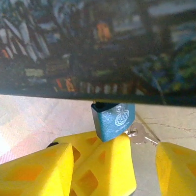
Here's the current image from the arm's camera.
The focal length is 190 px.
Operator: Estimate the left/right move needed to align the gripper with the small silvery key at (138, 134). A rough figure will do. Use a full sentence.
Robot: The TCP must translate sideways to align with the small silvery key at (138, 134), by 0.02 metres to the right.
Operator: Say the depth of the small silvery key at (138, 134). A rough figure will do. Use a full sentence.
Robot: The small silvery key at (138, 134) has a depth from the camera of 0.15 metres.
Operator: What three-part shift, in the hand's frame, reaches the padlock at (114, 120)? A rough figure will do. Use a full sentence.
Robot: For the jaws to reach the padlock at (114, 120), they need to travel 0.00 metres to the right, 0.01 metres up and 0.01 metres forward.
